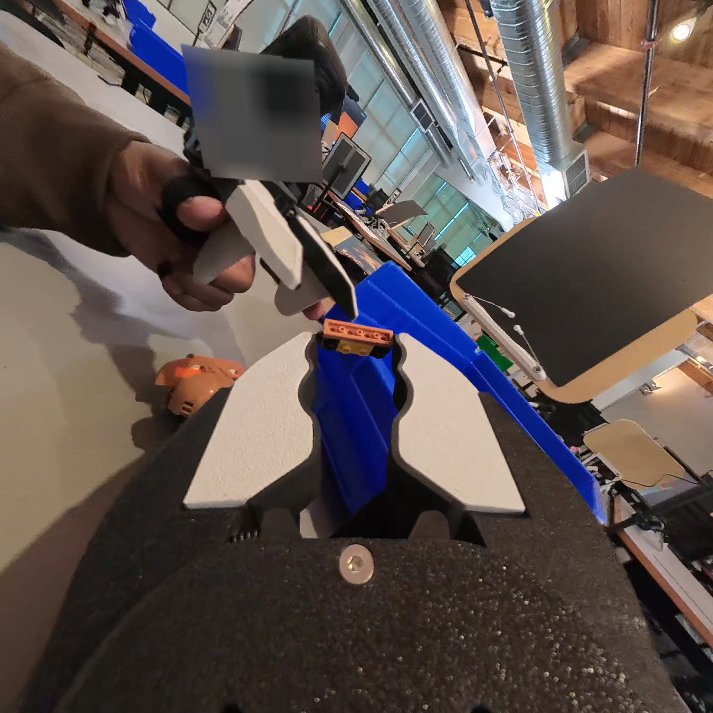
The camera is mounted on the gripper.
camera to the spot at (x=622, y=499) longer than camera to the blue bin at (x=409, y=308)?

yes

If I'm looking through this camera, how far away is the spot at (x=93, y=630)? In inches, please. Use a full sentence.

From where the picture was taken, the spot at (x=93, y=630) is about 2 inches away.

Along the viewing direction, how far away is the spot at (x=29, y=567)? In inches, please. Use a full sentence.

Relative to the camera, the spot at (x=29, y=567) sits at a depth of 5 inches.

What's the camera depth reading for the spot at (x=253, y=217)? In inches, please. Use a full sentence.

The depth at the spot at (x=253, y=217) is 6 inches.

